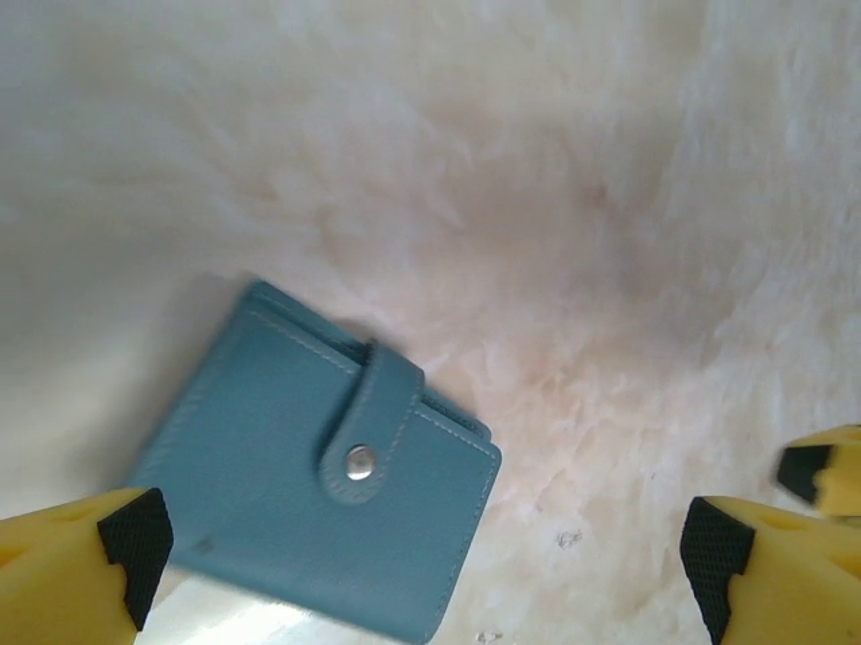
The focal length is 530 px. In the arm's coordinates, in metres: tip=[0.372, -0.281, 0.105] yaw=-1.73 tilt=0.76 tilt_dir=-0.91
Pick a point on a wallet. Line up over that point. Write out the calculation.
Wallet: pixel (324, 483)
Where the gripper would land: (299, 462)
Error right in the image ≈ 0.007 m
Error up in the image ≈ -0.006 m
Image right, in the arm's axes = (cos(yaw), sin(yaw)) = (cos(-1.73), sin(-1.73)) = (-0.159, -0.987)
Image up, in the arm's axes = (-sin(yaw), cos(yaw)) = (0.987, -0.159)
Move = error right × image right + error up × image up = 0.007 × (-0.159, -0.987) + (-0.006) × (0.987, -0.159) = (-0.007, -0.006) m
Target = tip + move = (0.372, -0.281) + (-0.007, -0.006) = (0.365, -0.287) m
Distance to move = √((-0.007)² + (-0.006)²) = 0.009 m
Already lined up (within 0.02 m)? 0.009 < 0.02, so yes
